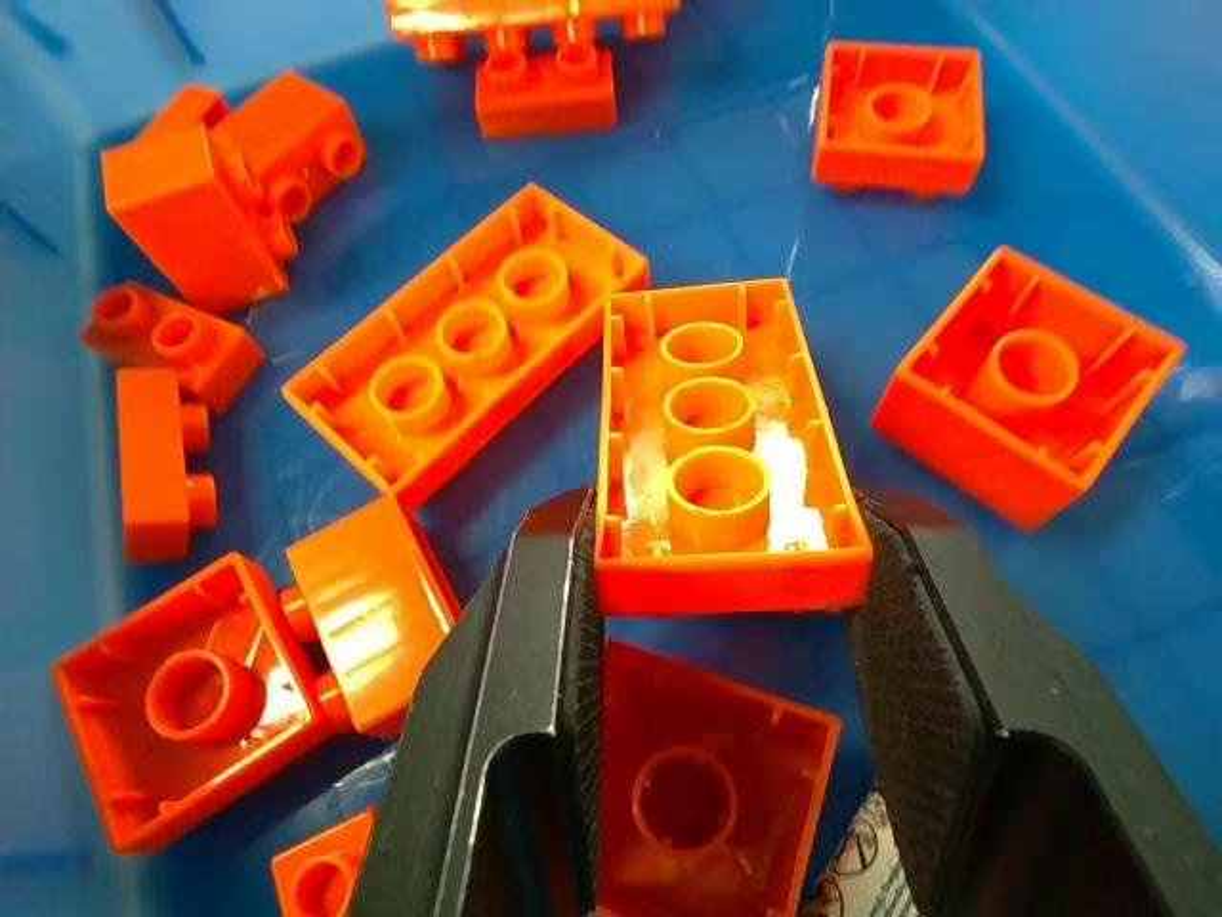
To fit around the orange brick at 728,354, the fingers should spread 0.029m.
